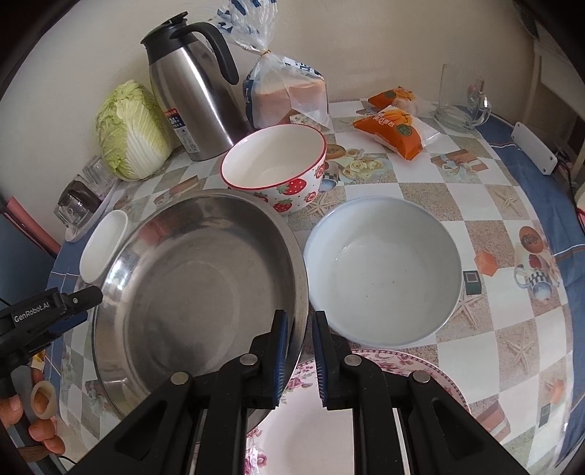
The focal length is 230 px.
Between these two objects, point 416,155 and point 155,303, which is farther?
point 416,155

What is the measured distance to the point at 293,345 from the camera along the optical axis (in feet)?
0.390

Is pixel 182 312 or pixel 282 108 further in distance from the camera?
pixel 282 108

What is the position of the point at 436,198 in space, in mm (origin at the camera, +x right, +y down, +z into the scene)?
(162, -69, 219)

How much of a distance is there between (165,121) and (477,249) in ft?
1.780

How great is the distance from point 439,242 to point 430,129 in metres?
0.212

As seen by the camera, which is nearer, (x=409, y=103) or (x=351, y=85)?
(x=409, y=103)

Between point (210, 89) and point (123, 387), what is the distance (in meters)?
0.407

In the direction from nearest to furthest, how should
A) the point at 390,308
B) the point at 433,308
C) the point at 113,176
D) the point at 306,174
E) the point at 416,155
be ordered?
1. the point at 433,308
2. the point at 390,308
3. the point at 306,174
4. the point at 416,155
5. the point at 113,176

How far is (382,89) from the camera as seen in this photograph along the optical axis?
1.129 ft

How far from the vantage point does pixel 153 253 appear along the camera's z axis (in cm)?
21.7

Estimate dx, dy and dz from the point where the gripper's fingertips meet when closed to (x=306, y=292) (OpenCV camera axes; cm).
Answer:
(0.5, -1.6, 0.4)

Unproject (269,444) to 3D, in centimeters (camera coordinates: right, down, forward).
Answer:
(-2.1, 14.8, 13.1)

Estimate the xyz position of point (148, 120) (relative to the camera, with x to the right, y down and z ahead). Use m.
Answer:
(-0.271, -0.251, 0.288)

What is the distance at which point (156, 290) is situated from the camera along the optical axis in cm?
20.1

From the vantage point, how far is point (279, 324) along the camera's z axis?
103 millimetres

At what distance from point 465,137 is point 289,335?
1.360 feet

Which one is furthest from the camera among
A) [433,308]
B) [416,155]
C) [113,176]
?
[113,176]

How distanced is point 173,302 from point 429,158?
14.07 inches

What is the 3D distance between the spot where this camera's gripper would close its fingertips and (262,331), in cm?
4.4

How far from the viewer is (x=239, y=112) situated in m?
0.337

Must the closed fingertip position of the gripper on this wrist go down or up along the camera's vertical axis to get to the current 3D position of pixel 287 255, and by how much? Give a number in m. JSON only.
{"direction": "up", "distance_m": 0.038}

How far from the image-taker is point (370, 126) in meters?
0.264

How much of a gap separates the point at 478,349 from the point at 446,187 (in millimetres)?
189

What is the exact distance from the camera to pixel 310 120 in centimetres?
29.0

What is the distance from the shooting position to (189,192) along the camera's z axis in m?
0.311

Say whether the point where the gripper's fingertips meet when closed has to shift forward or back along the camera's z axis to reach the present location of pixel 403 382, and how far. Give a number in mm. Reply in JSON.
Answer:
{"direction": "back", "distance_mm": 61}
